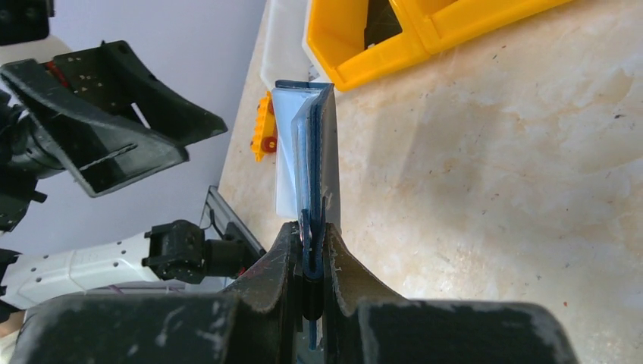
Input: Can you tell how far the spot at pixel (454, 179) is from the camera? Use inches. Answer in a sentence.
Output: The picture puts the spot at pixel (454, 179) at a depth of 10.5 inches.
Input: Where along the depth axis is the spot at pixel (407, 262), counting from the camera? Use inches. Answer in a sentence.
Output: The camera depth at the spot at pixel (407, 262) is 11.4 inches.
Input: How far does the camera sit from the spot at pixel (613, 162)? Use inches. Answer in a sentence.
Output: Along the camera's viewing axis, the spot at pixel (613, 162) is 7.2 inches out.
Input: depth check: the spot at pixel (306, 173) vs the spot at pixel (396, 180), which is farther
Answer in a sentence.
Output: Of the spot at pixel (306, 173) and the spot at pixel (396, 180), the more distant from the viewpoint is the spot at pixel (396, 180).
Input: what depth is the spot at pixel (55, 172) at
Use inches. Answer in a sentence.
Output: The camera sees the spot at pixel (55, 172) at a depth of 11.8 inches.
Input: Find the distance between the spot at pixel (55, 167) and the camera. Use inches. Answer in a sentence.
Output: In this image, the depth of the spot at pixel (55, 167) is roughly 11.2 inches.
